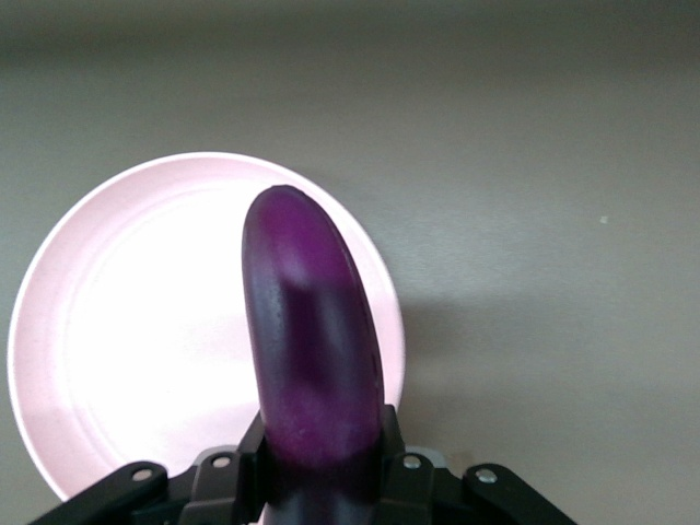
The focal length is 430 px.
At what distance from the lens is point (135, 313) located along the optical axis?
23.2cm

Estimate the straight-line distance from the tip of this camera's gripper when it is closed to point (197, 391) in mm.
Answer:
97

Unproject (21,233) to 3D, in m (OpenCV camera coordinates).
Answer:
(-0.193, -0.020, 0.244)

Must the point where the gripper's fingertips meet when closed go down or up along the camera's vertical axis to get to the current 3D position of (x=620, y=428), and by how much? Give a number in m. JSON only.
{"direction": "down", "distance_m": 0.021}

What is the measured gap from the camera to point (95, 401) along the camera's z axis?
22.6cm

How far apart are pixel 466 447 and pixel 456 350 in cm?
5.1

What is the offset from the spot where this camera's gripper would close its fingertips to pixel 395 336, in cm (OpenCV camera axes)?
(3.0, -2.9, 3.8)

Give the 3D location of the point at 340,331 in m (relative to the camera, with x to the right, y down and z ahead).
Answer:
(-0.004, 0.018, 0.121)

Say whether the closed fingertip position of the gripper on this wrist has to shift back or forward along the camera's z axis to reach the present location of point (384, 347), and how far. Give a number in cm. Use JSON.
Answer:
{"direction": "forward", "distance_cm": 4.3}

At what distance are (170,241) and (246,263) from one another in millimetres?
128

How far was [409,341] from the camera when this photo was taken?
0.226 m

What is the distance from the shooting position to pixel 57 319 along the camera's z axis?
224 millimetres

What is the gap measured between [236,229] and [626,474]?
9.44 inches

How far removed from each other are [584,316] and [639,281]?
34 millimetres

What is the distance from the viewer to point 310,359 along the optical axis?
0.118 m

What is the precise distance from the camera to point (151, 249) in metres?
0.233

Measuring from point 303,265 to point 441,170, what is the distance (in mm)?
136

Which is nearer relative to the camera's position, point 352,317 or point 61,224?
point 352,317

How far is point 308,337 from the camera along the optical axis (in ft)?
0.388

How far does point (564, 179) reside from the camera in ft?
0.739

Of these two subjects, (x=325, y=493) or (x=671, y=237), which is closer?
(x=325, y=493)

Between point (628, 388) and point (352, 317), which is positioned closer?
point (352, 317)

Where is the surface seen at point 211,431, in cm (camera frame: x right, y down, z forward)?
(-7.6, 8.8, 22.5)

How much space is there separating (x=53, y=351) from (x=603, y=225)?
0.980 ft

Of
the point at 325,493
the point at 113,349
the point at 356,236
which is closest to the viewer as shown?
the point at 325,493

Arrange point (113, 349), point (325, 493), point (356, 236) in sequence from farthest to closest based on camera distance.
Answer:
point (113, 349) > point (356, 236) > point (325, 493)

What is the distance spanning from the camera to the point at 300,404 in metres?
0.118
